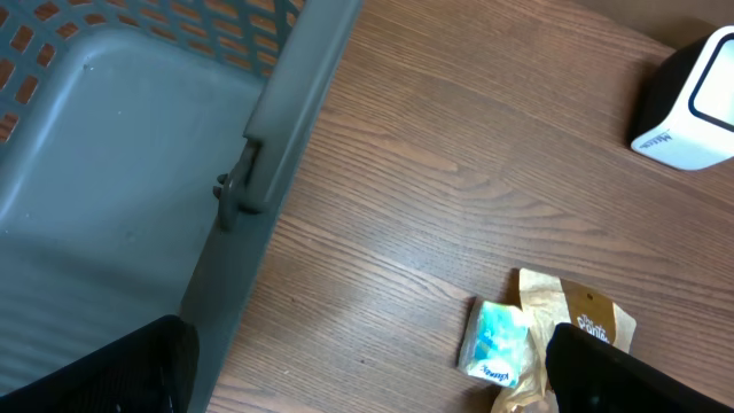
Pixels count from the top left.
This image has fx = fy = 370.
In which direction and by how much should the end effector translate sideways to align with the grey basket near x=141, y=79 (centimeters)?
Looks like 21.4 centimeters to the left.

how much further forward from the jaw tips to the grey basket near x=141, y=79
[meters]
Still 0.295 meters.

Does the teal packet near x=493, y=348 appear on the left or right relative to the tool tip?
From what I can see, right.

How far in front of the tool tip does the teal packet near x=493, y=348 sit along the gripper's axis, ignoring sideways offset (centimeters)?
About 18.6 centimeters.

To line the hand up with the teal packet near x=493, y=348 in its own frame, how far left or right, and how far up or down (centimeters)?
It's 11.8 centimeters to the right and 20.1 centimeters down.

